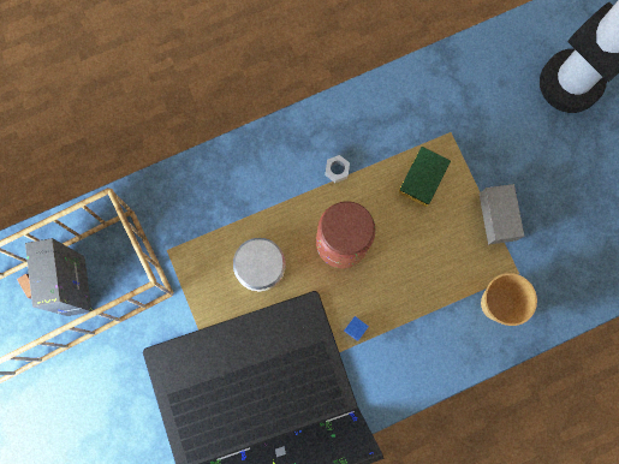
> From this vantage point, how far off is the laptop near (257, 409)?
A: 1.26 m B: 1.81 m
A
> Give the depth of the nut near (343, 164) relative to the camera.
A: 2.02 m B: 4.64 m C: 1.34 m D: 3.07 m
C
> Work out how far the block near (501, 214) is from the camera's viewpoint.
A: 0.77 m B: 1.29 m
B
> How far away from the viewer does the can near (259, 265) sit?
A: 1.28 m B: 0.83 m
A
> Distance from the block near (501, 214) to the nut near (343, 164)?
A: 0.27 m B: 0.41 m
A
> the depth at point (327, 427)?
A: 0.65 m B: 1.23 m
B
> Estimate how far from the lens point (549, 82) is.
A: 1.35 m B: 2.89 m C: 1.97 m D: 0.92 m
A
